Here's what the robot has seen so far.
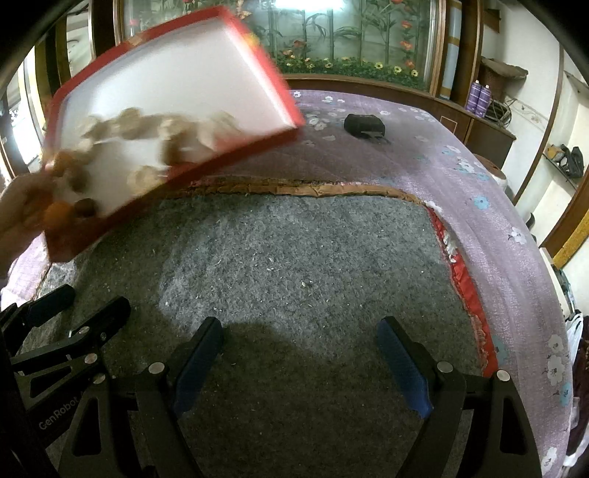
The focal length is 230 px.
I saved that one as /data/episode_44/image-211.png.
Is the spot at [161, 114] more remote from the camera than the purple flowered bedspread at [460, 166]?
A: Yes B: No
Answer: B
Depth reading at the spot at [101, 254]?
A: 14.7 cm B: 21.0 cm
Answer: A
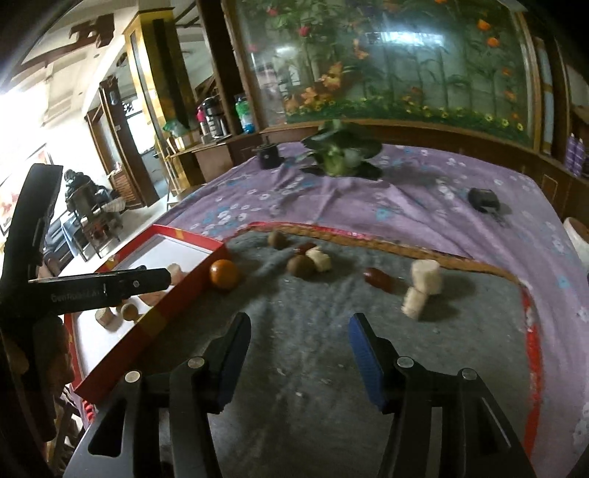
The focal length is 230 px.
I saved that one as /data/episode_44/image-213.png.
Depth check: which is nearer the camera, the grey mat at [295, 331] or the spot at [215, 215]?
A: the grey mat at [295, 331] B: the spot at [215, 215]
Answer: A
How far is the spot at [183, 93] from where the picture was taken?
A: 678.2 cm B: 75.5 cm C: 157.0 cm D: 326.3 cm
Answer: C
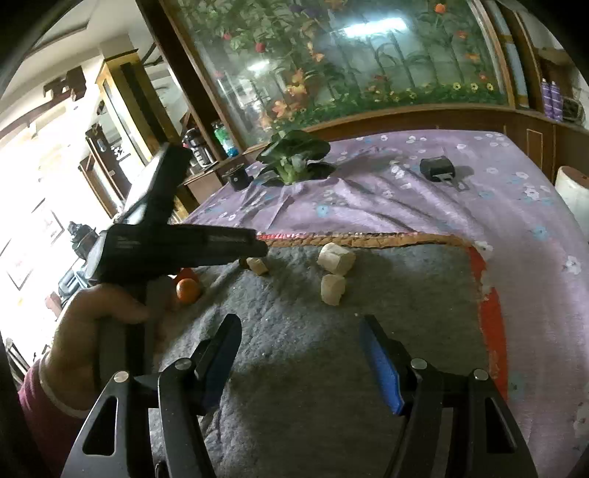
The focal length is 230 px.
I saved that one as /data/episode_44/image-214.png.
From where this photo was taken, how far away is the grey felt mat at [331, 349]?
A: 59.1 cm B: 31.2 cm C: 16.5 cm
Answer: C
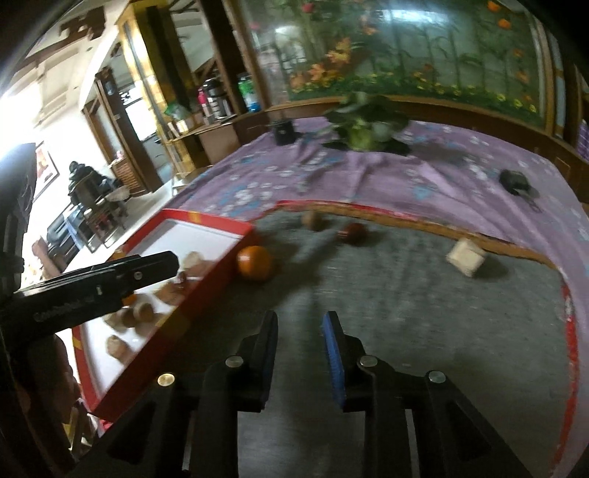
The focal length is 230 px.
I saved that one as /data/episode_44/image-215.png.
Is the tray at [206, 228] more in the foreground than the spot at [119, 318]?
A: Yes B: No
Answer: B
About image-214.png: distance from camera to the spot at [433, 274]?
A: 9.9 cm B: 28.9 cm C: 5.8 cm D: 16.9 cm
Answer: D
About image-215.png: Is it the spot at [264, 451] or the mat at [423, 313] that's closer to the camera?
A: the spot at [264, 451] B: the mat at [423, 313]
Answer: A
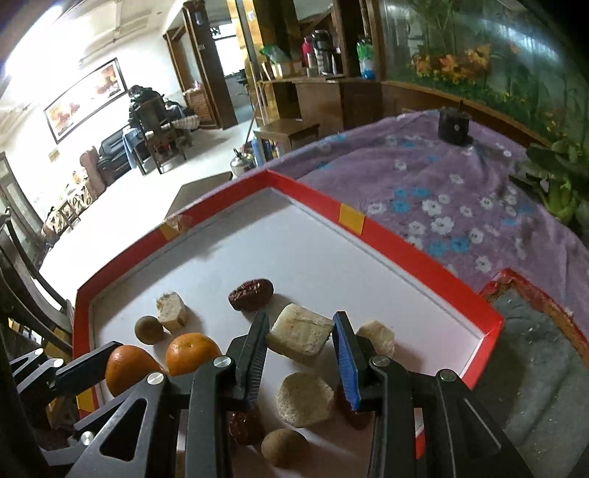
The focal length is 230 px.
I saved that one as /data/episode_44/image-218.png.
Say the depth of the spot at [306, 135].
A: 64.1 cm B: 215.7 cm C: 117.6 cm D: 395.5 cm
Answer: C
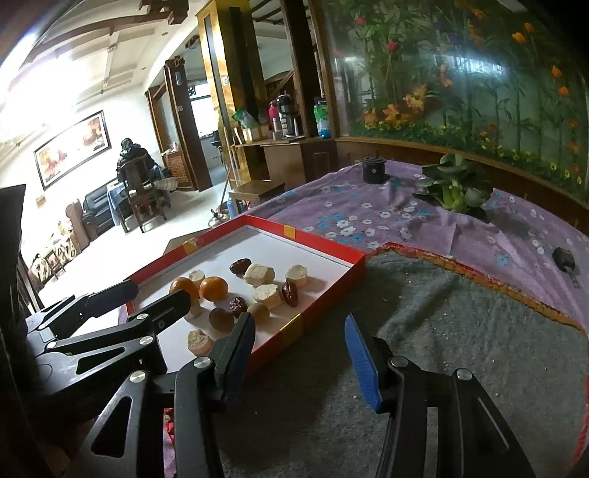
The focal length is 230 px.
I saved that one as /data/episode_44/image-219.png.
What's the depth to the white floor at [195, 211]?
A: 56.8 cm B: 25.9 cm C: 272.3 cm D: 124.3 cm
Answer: C
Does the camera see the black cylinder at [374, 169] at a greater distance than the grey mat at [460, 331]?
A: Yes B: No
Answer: A
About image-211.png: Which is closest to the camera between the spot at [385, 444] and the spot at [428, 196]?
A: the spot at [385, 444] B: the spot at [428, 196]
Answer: A
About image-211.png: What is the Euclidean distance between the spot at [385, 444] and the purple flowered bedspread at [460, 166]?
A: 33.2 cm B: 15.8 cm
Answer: A
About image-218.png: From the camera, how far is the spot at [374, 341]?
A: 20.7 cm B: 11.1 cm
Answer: B
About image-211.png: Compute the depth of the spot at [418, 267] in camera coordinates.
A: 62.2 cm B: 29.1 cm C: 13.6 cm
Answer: C
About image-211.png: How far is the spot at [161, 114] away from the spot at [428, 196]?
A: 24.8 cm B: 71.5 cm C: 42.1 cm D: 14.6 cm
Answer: A
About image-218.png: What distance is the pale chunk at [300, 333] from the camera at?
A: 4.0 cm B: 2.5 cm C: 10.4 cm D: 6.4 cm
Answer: C
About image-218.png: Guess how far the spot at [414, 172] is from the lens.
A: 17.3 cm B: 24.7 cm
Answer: B
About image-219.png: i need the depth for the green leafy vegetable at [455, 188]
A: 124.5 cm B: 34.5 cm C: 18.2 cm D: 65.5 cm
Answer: B
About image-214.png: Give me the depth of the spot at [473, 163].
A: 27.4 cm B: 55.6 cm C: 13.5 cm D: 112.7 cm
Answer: A
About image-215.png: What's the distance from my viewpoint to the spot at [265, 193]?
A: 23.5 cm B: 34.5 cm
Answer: B
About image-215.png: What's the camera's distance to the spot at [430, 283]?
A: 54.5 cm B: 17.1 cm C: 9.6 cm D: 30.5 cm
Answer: B
